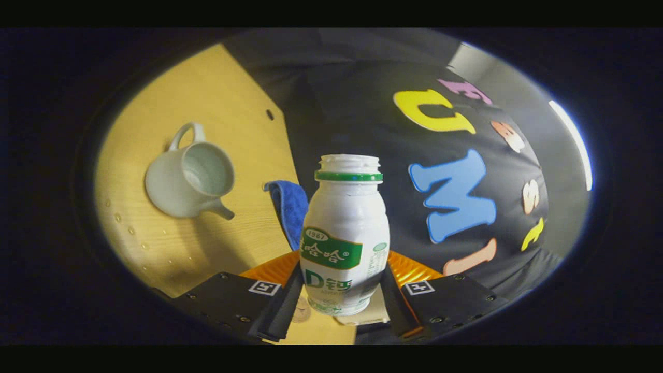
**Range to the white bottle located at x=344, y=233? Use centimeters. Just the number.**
8.3

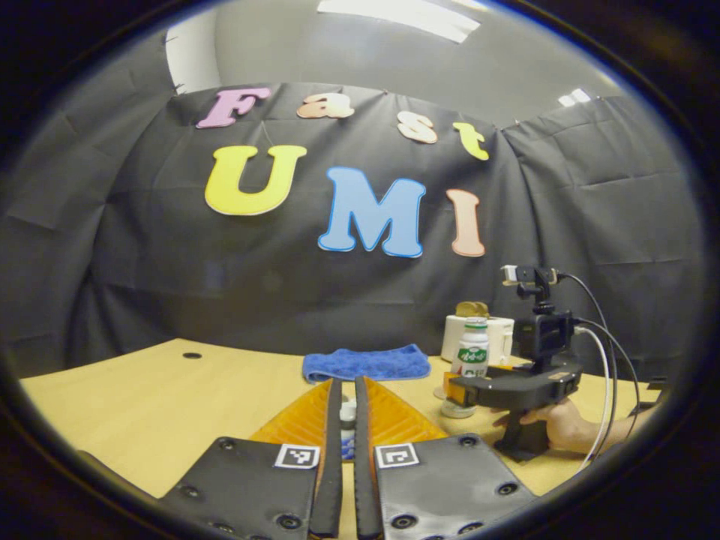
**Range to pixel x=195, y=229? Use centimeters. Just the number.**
63.2

